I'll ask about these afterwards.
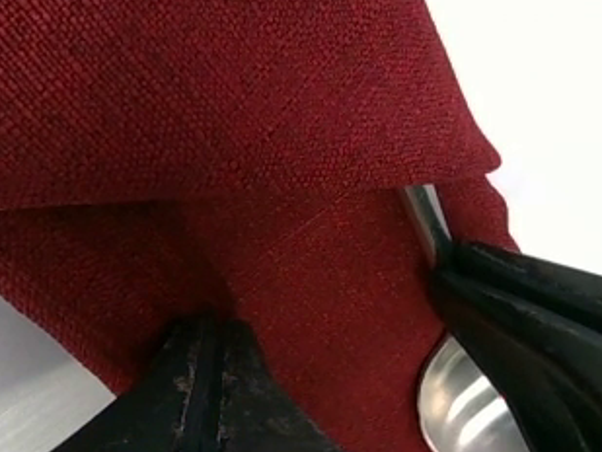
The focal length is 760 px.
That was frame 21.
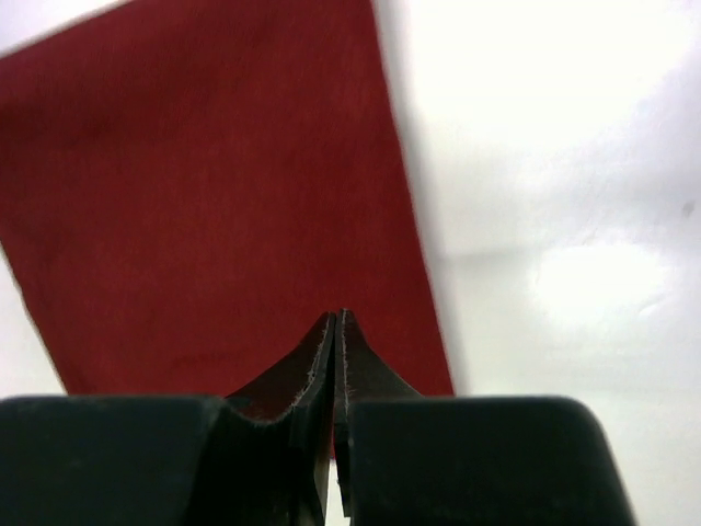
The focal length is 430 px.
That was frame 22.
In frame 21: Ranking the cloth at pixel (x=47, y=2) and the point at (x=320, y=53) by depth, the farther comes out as the point at (x=320, y=53).
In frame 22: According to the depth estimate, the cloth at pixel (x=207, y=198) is 21.8 centimeters from the camera.
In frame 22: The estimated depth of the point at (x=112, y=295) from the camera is 25.4 centimeters.
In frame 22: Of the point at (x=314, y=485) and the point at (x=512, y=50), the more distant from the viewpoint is the point at (x=512, y=50).
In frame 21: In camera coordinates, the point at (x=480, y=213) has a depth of 16.8 centimeters.
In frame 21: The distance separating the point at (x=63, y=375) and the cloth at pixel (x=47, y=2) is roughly 7.8 centimeters.
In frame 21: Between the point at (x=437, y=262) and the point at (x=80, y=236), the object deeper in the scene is the point at (x=437, y=262).
